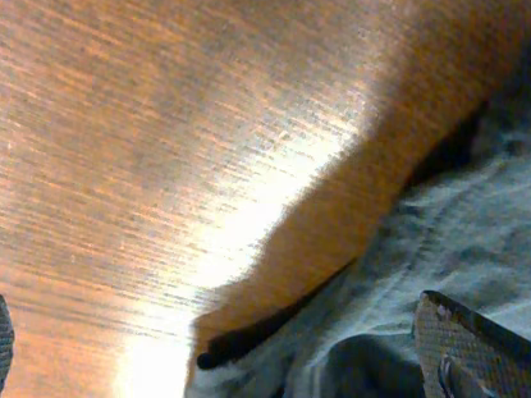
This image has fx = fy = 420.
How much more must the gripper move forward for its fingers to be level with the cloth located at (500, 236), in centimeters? The cloth: 2.2 centimetres.
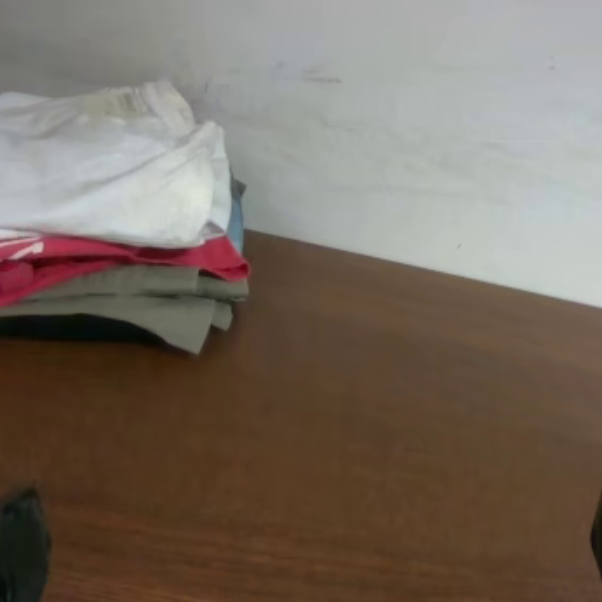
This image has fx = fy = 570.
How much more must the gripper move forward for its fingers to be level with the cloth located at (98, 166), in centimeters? The cloth located at (98, 166): 31.8 centimetres.
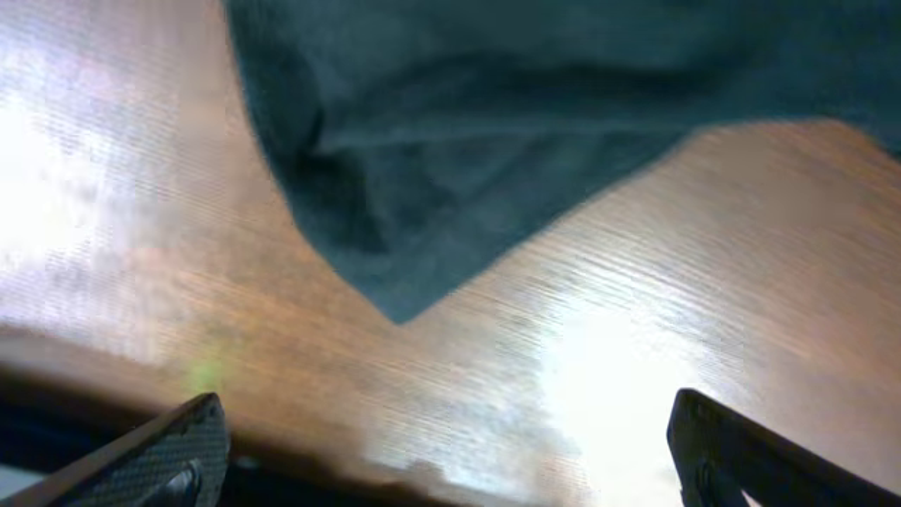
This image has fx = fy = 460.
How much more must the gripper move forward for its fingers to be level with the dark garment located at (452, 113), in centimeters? The dark garment: 7.7 centimetres.
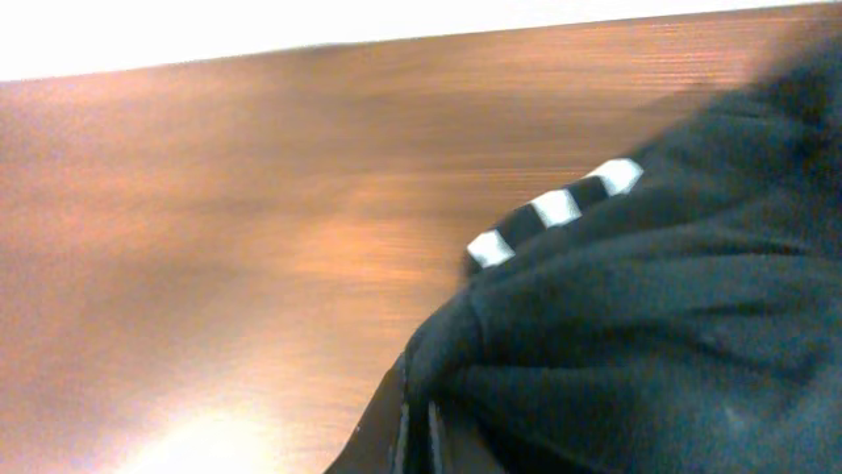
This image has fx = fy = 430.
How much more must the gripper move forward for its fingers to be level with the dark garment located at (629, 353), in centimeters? The dark garment: 8.5 centimetres.
